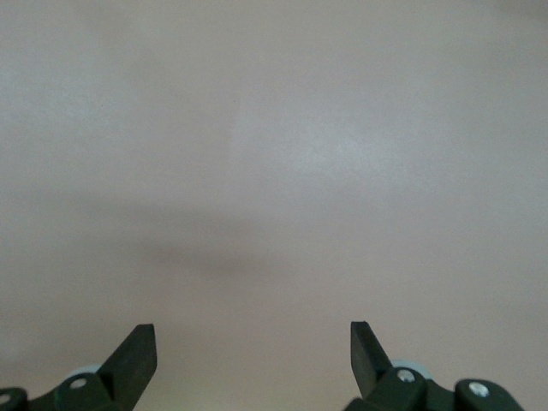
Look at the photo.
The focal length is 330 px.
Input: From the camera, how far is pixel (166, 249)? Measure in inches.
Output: 25.2 inches
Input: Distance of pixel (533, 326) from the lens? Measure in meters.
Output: 0.637 meters
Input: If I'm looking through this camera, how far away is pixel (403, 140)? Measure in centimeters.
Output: 60.9 centimeters
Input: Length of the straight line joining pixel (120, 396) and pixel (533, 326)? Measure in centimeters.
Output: 77.8 centimeters
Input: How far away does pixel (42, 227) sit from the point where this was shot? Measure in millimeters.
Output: 641 millimeters
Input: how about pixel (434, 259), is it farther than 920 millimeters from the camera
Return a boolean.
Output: false
